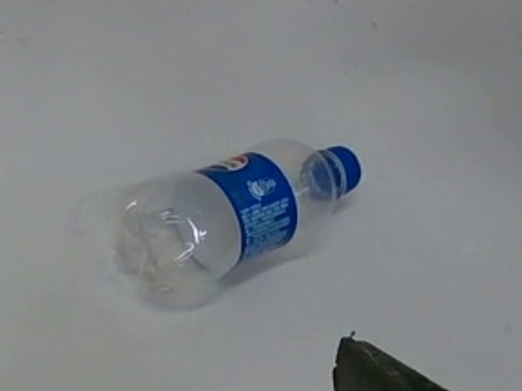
If the blue cap located at (341,158) should be pushed toward the bottle located at (189,228), do the fingers go on its right or left side in the camera image?
(A) right
(B) left
Answer: A
From the camera's perspective, is 'to the right of the blue cap located at (341,158)' a wrong description of where the bottle located at (189,228) is?
(A) no
(B) yes
Answer: B
